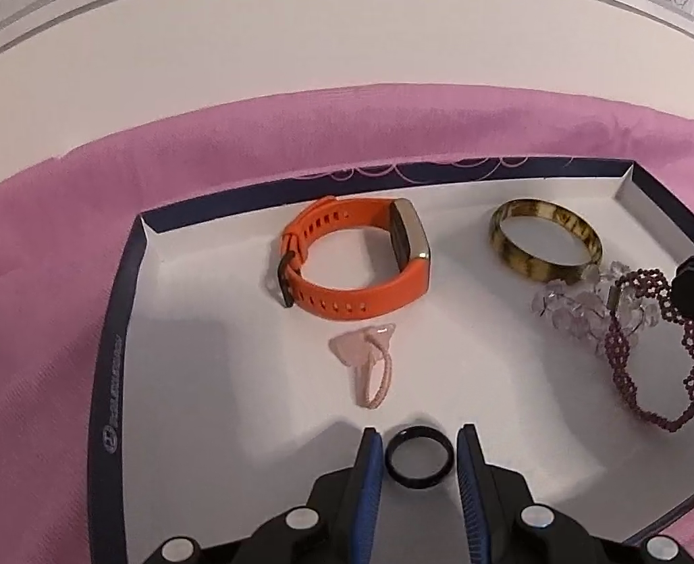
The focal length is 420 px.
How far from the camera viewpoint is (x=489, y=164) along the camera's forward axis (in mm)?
208

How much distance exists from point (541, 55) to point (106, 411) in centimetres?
34.4

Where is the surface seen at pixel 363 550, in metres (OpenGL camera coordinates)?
(0.002, -0.056, -0.074)

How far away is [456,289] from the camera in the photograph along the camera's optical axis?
0.176 metres

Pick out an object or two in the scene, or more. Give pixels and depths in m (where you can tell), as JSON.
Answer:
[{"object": "tray", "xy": [198, 329], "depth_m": 0.166}, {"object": "black ring", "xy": [418, 458]}, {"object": "purple beaded bracelet", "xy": [661, 363]}]

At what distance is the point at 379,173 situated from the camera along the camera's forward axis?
20.0 cm

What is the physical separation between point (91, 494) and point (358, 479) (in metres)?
0.077

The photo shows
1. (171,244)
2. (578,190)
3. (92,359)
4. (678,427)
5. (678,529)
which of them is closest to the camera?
(678,529)

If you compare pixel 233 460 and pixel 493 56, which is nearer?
pixel 233 460

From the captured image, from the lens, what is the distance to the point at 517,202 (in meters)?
0.212

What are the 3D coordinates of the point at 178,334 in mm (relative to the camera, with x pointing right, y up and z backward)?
(-72, -20, -165)

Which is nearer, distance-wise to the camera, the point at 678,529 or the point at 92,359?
the point at 678,529

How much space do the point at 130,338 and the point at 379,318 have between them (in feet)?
0.333

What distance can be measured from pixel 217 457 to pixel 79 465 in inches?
2.42

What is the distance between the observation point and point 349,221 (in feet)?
0.663

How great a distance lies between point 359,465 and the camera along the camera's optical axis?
98mm

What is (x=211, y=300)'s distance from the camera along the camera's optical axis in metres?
0.178

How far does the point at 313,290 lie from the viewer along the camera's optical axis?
0.519 ft
